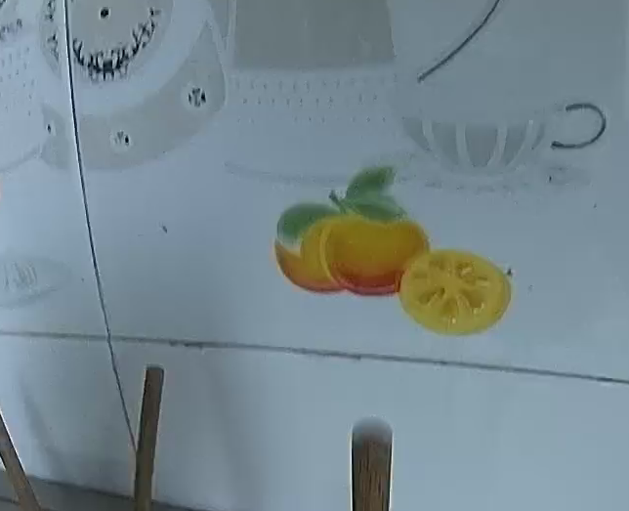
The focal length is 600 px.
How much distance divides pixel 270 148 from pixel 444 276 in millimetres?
89

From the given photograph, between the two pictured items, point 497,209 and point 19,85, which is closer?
point 497,209

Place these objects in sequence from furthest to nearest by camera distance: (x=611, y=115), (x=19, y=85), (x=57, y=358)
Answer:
(x=57, y=358) → (x=19, y=85) → (x=611, y=115)

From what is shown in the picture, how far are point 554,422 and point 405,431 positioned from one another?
0.07m

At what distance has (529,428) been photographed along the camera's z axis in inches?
9.85

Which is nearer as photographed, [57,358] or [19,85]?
[19,85]

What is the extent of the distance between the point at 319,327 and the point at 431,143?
0.10 meters

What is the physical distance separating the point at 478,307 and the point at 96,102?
0.20 m

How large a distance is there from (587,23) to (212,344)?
21.7 cm

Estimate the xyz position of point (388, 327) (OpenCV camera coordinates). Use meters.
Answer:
(0.032, 0.031, 0.256)

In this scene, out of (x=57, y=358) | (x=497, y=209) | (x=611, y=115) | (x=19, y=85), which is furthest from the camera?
(x=57, y=358)

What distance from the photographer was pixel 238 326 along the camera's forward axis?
10.95 inches

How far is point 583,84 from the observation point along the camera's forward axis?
0.671 feet

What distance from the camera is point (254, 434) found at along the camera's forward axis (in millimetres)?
295

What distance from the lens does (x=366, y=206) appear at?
0.799 feet

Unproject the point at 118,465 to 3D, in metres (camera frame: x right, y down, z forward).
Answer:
(-0.120, 0.121, 0.333)

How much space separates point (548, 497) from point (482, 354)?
0.277 ft

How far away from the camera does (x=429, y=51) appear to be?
0.22 m

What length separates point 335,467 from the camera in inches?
11.30

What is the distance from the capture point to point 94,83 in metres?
0.26

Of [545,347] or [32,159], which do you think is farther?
[32,159]

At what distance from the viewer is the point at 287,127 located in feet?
0.80

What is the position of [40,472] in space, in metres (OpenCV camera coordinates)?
(-0.189, 0.136, 0.359)
